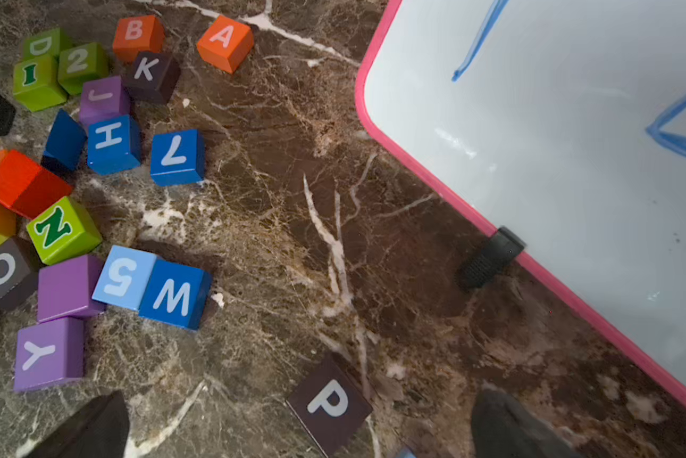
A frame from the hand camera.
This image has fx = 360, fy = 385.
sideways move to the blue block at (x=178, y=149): 2.9 in left.
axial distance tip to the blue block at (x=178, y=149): 6.1 in.
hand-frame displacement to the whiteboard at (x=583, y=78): 4.3 in right, 2.7 in up, 3.1 in forward.
